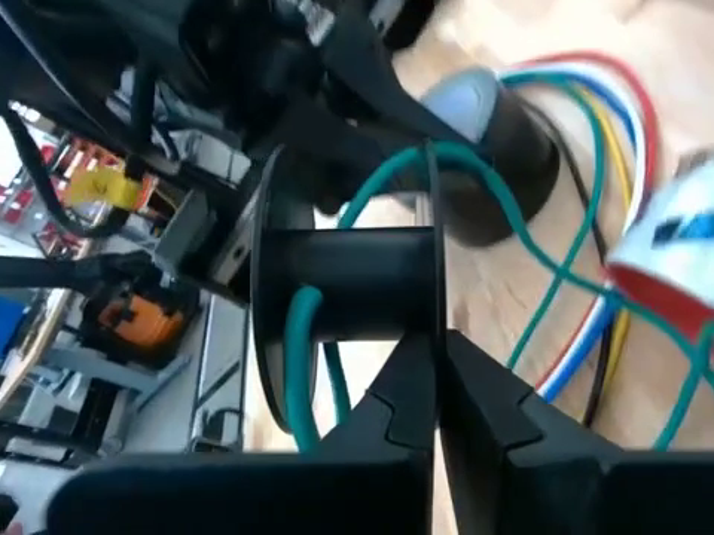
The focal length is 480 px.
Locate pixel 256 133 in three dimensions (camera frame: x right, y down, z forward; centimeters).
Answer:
(-4.0, -5.5, 19.9)

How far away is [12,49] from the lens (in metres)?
0.19

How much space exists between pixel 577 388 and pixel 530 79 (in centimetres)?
26.3

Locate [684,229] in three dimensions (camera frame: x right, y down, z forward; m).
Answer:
(0.104, -0.012, 0.144)

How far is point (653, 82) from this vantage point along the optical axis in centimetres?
29.0

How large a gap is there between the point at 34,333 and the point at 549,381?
310.4cm

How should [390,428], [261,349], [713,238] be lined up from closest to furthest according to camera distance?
[390,428] < [261,349] < [713,238]

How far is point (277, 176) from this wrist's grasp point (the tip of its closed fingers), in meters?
0.06

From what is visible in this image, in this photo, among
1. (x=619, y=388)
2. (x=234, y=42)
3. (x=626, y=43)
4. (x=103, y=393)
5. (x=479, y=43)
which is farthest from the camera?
(x=103, y=393)

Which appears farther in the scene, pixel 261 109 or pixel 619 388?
pixel 619 388

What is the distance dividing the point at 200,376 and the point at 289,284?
2829mm

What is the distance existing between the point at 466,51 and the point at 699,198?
41.2 centimetres

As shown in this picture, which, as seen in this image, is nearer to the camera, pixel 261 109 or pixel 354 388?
pixel 261 109

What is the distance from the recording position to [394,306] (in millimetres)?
109

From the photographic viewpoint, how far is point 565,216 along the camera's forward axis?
0.30 meters

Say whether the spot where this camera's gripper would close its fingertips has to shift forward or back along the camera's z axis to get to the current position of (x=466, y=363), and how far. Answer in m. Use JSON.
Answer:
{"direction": "back", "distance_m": 0.027}

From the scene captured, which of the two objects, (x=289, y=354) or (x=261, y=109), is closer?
(x=289, y=354)

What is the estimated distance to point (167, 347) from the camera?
125.35 inches

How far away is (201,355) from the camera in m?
2.88

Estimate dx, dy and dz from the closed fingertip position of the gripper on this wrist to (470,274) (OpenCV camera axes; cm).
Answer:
(6.5, -1.3, 23.7)

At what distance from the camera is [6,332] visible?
2891mm

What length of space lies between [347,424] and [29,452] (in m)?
3.94

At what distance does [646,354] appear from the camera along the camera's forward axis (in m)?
0.22

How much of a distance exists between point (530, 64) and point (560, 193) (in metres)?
0.15

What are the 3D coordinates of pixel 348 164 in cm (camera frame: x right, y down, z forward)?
(-0.3, -4.2, 19.8)

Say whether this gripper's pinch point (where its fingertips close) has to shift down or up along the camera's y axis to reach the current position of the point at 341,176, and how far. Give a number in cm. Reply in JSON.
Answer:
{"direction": "up", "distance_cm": 5.7}

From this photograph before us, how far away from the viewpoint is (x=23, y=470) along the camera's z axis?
329.7cm
